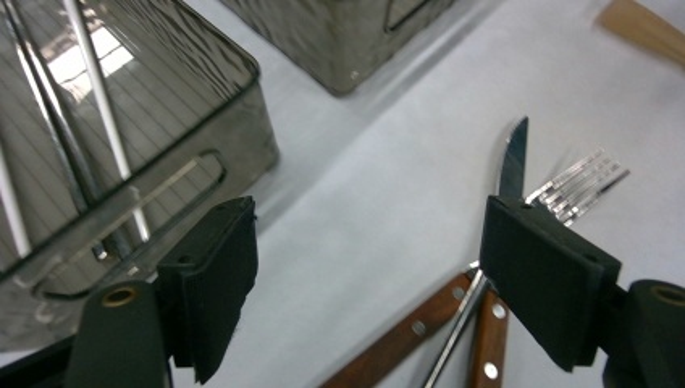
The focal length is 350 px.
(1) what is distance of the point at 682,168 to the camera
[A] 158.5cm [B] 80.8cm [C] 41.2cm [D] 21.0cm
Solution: D
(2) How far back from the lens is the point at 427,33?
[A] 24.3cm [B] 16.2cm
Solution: A
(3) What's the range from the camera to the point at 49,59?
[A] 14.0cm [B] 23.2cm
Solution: B
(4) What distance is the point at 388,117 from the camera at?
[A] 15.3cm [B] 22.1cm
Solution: B
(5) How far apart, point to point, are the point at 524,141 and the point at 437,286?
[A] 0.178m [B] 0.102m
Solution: B
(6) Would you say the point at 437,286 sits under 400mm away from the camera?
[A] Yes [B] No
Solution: A
